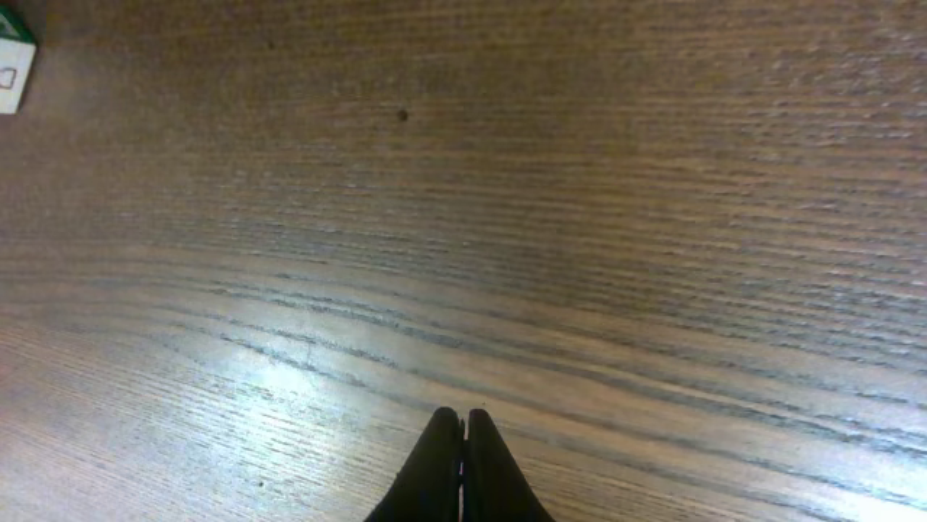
### Give the vertical distance between the gripper's pointing direction and the block at (23, 42) in the hand-mounted camera view.
7.2 centimetres up

### How far must the arm move sideways so the gripper is aligned with the block at (23, 42)?
15.3 centimetres to the left

### How far ahead along the tool axis is the block at (23, 42) from the TCP?
10.8 centimetres

